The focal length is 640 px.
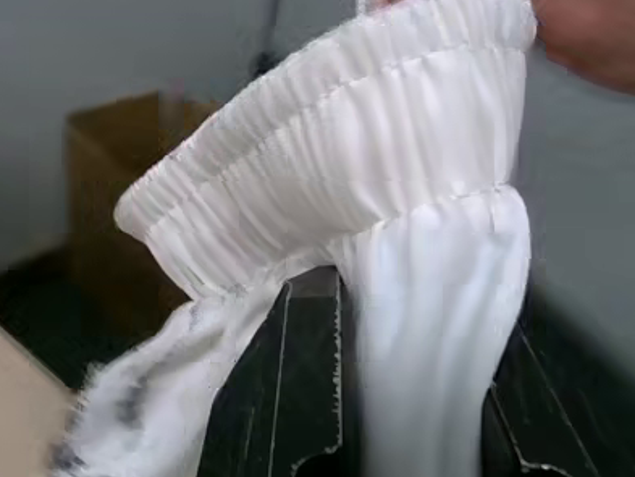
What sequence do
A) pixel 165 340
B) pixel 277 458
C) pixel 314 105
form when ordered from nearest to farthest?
pixel 277 458
pixel 314 105
pixel 165 340

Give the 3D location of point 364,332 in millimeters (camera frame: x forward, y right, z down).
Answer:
(74, 5, 11)

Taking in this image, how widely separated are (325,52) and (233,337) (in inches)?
2.09

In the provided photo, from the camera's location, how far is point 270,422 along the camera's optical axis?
2.46 inches

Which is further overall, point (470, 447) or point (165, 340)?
point (165, 340)

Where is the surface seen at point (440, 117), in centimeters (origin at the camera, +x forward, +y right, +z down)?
(7.8, 1.5, -1.5)

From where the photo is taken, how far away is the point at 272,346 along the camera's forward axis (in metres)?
0.072

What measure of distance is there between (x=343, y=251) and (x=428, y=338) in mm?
19

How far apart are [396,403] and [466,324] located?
1.1cm

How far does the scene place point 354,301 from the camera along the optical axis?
7.7 cm

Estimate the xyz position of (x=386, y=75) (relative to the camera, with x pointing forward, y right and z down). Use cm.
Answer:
(8.0, 0.9, -2.0)

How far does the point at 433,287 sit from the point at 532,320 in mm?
12

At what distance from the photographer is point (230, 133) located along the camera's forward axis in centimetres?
9.8

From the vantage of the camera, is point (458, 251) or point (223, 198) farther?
point (223, 198)

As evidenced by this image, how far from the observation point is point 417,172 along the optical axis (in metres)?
0.078

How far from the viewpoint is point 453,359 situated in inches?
2.68

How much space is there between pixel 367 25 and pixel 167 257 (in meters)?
0.060

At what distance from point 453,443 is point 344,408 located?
0.042 ft

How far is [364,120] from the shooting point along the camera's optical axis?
0.264 feet

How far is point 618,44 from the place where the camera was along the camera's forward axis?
0.649 ft

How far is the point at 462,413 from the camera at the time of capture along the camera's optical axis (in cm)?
6.6

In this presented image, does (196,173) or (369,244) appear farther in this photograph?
(196,173)

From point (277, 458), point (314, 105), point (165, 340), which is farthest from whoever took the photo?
point (165, 340)
